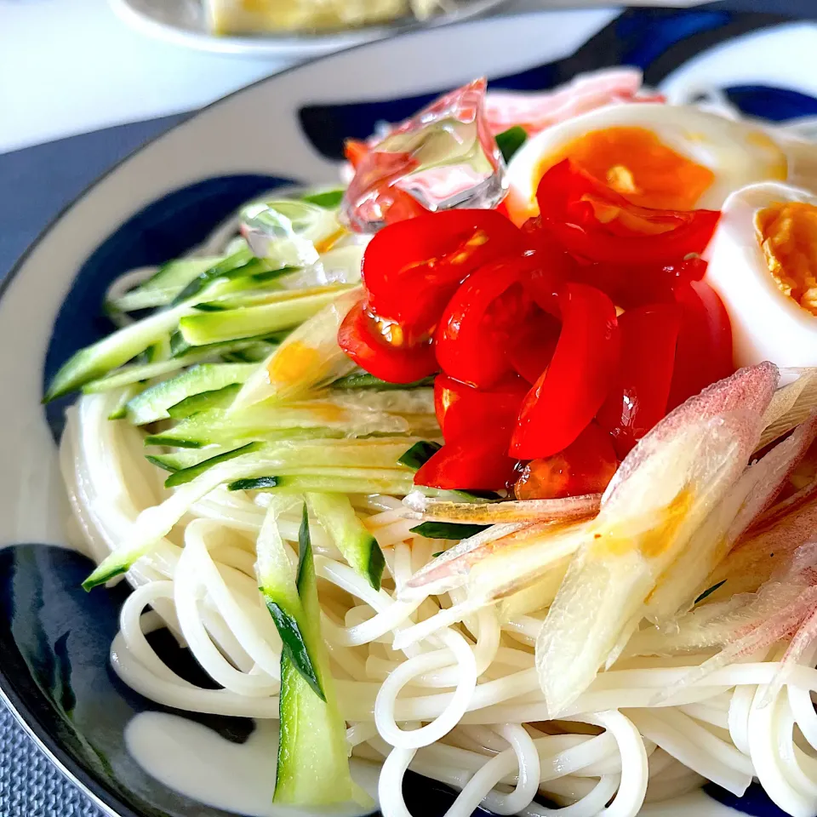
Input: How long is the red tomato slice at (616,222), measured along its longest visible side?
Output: 30 millimeters
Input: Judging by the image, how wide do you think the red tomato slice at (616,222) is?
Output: 12 millimeters
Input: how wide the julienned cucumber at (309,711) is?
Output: 9 millimeters
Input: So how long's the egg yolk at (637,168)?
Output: 30 millimeters
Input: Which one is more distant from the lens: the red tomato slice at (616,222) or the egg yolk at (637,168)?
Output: The egg yolk
